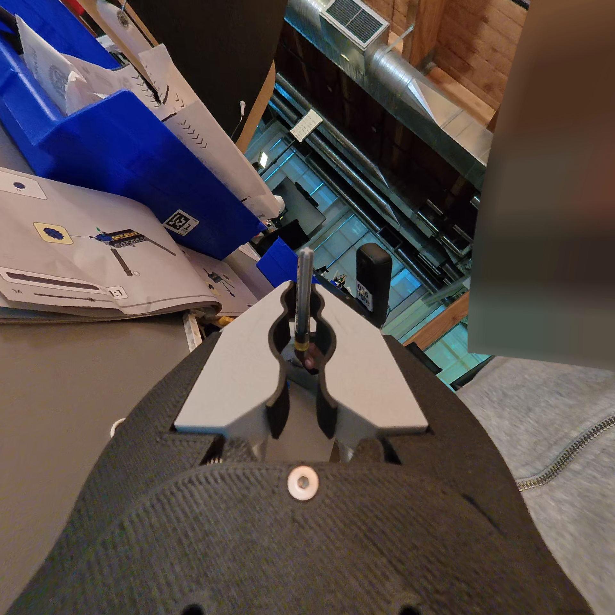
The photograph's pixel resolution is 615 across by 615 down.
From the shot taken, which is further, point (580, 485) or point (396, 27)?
point (396, 27)

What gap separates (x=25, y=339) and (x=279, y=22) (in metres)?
0.69

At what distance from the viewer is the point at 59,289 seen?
13.8 cm

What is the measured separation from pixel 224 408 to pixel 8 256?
0.15m

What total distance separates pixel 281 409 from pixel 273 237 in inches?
108.83

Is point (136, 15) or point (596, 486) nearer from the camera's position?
point (596, 486)

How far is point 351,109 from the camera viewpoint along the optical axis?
4.42 metres

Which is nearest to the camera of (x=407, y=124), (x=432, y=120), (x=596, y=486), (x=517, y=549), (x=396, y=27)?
(x=517, y=549)

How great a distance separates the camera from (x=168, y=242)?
250mm

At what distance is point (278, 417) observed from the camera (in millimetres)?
73

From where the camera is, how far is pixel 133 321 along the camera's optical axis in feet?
0.59

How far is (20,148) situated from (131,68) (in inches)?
4.53

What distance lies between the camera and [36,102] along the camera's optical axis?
7.31 inches

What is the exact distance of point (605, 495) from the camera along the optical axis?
180 millimetres

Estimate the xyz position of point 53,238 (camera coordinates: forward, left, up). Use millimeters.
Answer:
(167, 164, 44)

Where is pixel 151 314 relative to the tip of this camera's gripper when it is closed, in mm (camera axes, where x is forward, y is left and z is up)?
(34, 113, -19)

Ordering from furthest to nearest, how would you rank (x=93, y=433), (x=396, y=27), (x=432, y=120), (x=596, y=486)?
(x=396, y=27) → (x=432, y=120) → (x=596, y=486) → (x=93, y=433)

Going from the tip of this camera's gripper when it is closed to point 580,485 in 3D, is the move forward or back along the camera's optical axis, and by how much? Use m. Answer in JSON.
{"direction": "forward", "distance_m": 0.042}

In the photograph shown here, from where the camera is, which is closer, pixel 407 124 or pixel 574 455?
pixel 574 455

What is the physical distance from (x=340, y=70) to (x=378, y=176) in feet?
5.54

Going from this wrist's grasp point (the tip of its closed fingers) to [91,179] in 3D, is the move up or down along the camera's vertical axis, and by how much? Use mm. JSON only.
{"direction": "up", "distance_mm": 97}

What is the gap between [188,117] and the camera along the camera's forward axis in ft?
0.75

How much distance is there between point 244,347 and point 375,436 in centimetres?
4.9

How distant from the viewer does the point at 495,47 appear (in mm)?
2473

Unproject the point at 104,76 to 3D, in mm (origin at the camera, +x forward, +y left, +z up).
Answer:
(241, 190, 216)

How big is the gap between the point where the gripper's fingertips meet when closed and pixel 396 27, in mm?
4570

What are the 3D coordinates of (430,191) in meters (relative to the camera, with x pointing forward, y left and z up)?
(4.360, -2.087, 1.968)
